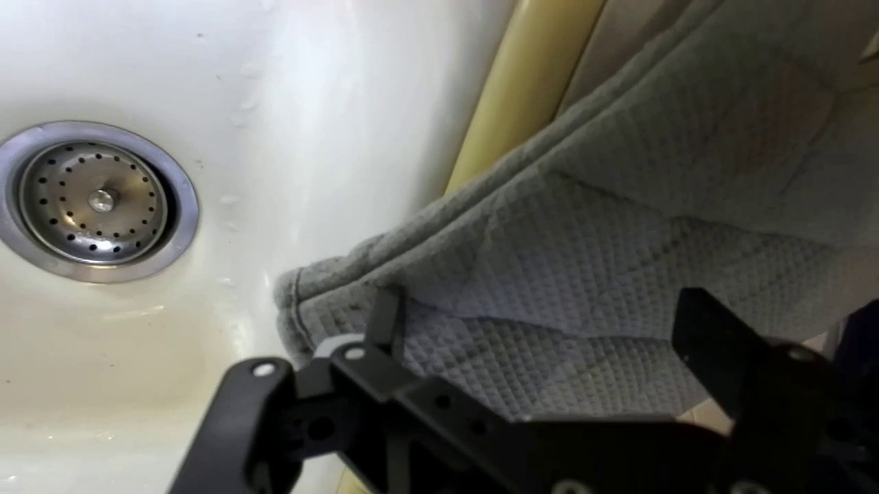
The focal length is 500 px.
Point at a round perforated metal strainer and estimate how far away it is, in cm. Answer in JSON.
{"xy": [93, 203], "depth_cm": 32.5}
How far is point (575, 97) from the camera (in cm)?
16.8
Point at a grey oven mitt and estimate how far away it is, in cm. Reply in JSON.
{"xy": [694, 182], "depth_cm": 15.1}
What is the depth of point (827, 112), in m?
0.152
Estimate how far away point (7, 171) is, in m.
0.298
